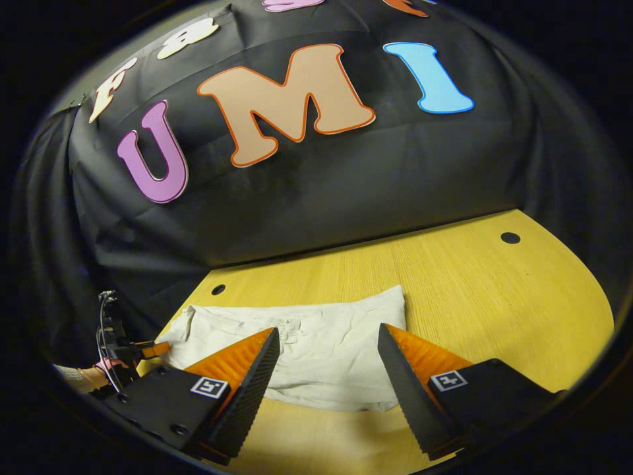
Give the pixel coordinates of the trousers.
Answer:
[330, 356]

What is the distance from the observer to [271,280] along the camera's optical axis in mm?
633

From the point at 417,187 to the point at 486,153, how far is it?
10.32 inches

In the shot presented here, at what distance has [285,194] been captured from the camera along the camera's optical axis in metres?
0.574

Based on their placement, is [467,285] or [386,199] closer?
[467,285]

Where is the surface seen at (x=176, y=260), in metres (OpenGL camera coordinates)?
(-0.540, -0.095, -0.691)

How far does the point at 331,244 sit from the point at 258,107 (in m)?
0.498

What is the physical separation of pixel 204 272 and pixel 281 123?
0.655 meters

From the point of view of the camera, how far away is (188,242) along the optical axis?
2.129ft

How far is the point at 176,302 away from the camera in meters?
0.731

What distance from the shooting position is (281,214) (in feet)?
1.986

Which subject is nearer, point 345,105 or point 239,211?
point 345,105

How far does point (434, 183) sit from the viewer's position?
1.670 ft

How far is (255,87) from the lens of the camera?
0.408 metres

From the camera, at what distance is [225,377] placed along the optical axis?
0.255 ft

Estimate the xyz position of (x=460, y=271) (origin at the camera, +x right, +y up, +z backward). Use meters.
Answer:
(0.333, -0.087, -0.408)

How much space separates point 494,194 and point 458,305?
43.6cm
